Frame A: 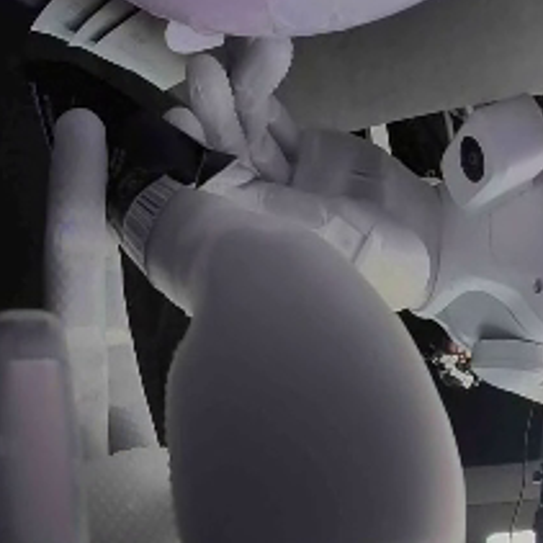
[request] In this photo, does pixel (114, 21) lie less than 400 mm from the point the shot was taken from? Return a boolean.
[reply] true
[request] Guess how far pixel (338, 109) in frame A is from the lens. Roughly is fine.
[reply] 548 mm
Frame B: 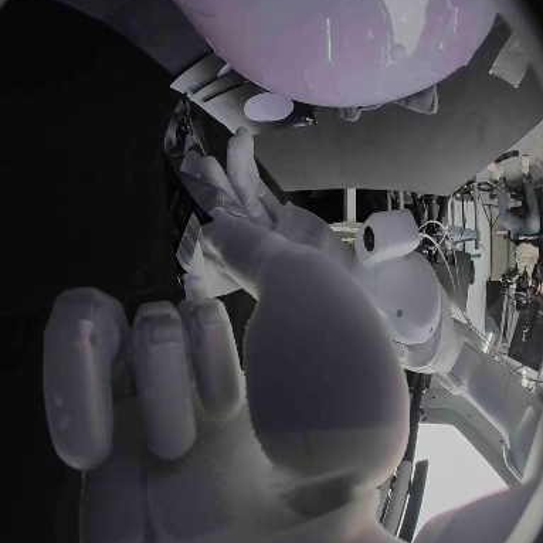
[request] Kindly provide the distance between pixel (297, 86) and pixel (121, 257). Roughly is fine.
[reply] 549 mm
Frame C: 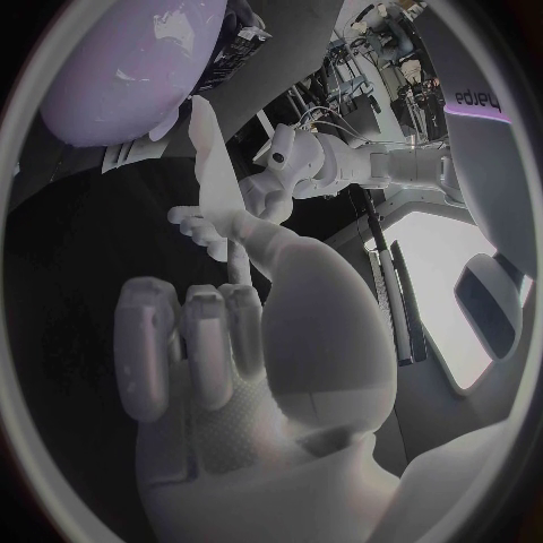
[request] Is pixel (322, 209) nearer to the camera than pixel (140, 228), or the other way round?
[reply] pixel (140, 228)
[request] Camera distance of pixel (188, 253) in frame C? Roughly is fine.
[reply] 746 mm
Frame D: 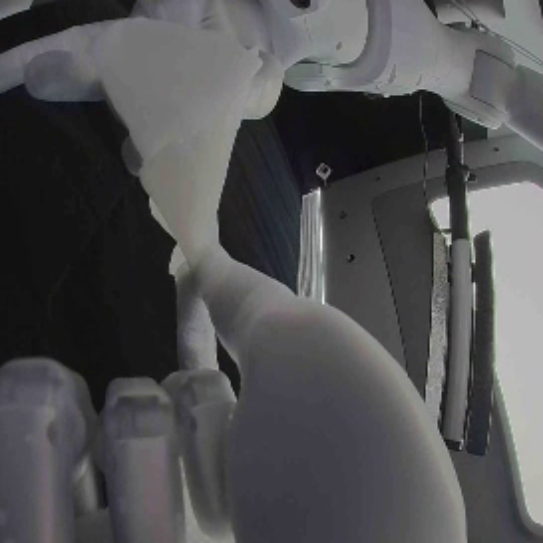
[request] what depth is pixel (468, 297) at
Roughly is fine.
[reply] 473 mm
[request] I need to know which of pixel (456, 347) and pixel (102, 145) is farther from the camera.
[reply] pixel (102, 145)
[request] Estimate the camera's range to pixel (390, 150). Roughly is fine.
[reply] 2696 mm
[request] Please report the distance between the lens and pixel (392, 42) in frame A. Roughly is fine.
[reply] 390 mm
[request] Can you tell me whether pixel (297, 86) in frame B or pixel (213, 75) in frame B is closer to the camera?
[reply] pixel (297, 86) in frame B
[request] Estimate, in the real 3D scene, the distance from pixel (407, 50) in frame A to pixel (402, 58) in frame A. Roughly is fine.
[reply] 16 mm
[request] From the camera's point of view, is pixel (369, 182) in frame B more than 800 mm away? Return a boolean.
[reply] false
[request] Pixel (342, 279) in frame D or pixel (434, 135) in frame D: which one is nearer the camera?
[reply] pixel (342, 279) in frame D
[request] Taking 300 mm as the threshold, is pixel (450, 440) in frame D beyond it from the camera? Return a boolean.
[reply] true
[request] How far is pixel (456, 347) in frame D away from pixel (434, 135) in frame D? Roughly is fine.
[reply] 2750 mm
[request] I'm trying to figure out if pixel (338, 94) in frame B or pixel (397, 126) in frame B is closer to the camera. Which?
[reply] pixel (338, 94) in frame B
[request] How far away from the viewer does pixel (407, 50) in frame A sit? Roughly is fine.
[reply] 408 mm
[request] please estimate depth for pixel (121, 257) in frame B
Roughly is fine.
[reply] 420 mm
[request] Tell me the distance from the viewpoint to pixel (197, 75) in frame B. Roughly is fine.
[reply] 208 mm
